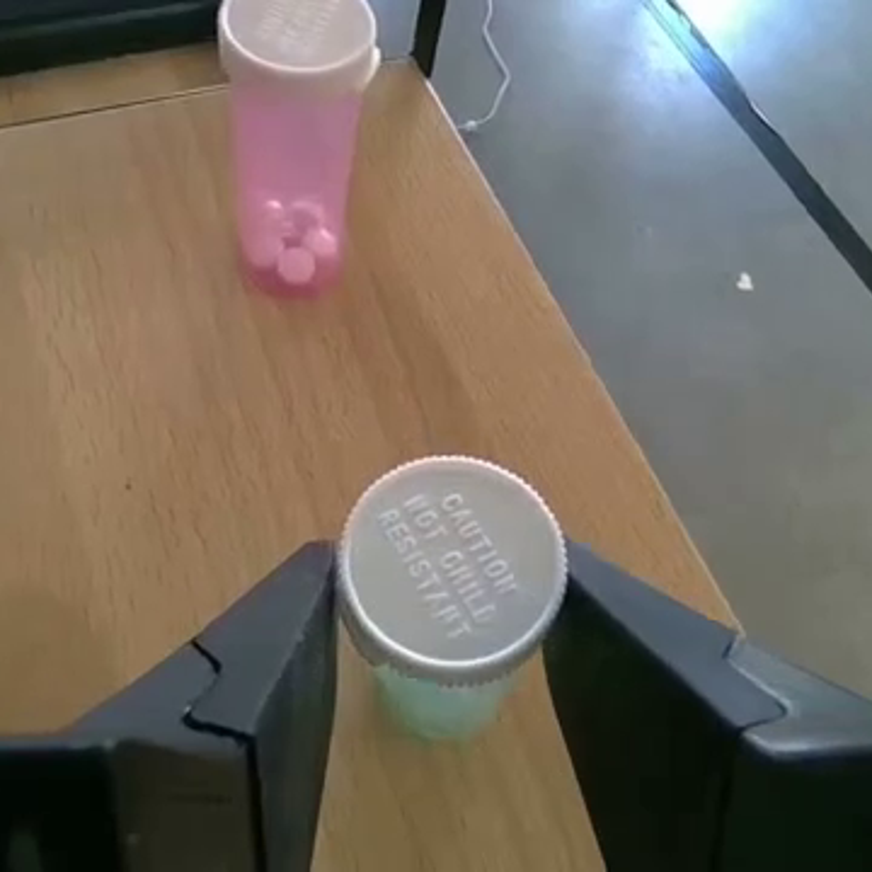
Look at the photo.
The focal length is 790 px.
Prompt: How wide should I open the fingers to get around the white cap at column 451, row 558 (centimeters)? Reply in plain English.
Response: The breadth of the white cap at column 451, row 558 is about 2.6 cm.

Prompt: Identify whichever of the pink bottle at column 296, row 44 and the white cap at column 451, row 558 lies farther from the camera. Reply in plain English.
Response: Between the pink bottle at column 296, row 44 and the white cap at column 451, row 558, the object deeper in the scene is the pink bottle.

